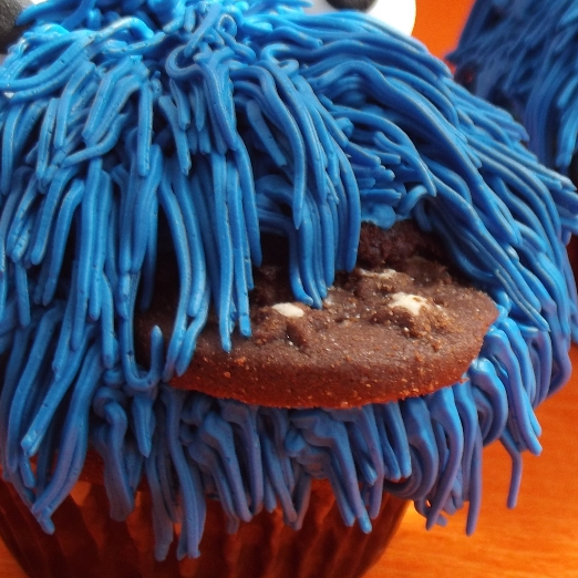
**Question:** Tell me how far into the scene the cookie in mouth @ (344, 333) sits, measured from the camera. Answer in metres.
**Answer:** 0.249

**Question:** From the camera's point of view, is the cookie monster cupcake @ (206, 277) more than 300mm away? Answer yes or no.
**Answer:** no

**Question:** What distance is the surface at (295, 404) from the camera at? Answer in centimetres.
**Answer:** 24.7

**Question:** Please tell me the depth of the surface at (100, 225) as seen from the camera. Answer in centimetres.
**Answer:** 24.8

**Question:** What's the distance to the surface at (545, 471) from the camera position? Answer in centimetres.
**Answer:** 33.7

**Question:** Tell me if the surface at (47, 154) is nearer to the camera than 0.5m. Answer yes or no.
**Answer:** yes

